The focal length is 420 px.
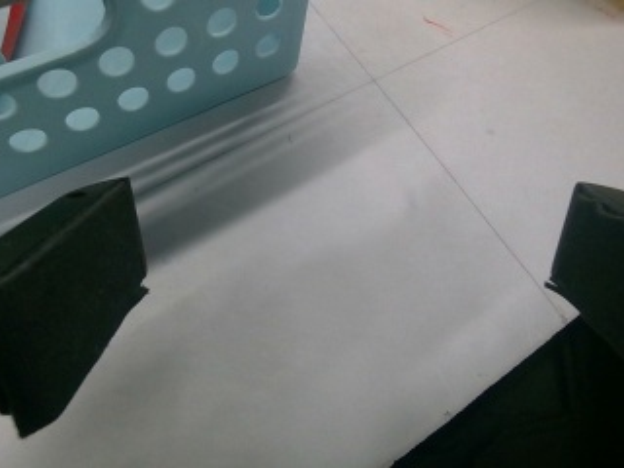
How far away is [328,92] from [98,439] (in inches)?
5.20

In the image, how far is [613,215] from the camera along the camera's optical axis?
70mm

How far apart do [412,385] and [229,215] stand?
0.251 feet

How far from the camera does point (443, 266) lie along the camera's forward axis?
0.14m

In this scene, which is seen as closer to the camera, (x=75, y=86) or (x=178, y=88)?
(x=75, y=86)

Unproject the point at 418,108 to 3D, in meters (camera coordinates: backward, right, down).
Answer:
(-0.159, 0.040, -0.048)

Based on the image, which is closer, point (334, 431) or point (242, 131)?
point (334, 431)

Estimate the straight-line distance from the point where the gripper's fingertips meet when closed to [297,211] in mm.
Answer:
34

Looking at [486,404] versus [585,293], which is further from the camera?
[486,404]

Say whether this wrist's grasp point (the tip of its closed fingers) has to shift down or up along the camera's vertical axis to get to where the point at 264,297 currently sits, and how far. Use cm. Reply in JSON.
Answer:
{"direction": "down", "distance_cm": 2.4}

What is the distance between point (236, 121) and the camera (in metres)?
0.15

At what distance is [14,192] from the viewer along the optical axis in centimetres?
13.1

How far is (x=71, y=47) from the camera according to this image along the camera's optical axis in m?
0.10

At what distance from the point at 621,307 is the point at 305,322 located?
0.261 ft

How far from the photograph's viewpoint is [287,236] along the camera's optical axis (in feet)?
0.45

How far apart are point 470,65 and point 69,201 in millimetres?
156

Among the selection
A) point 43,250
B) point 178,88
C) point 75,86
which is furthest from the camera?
point 178,88

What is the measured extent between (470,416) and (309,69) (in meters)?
0.13

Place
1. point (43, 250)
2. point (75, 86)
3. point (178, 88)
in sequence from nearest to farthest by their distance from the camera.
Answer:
point (43, 250) < point (75, 86) < point (178, 88)

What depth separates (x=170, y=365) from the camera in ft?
0.39

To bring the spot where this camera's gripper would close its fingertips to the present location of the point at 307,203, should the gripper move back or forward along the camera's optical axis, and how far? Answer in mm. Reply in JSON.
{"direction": "forward", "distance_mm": 33}

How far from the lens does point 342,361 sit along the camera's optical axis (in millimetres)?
124

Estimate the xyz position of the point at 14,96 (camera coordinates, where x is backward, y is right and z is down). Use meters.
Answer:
(-0.100, -0.070, -0.032)

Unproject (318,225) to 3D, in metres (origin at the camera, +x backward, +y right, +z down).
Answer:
(-0.139, 0.002, -0.003)

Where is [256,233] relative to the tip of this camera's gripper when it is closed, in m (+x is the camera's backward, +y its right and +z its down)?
(-0.028, -0.024, 0.004)

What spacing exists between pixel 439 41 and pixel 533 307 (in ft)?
0.36

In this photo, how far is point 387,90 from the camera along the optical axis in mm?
161
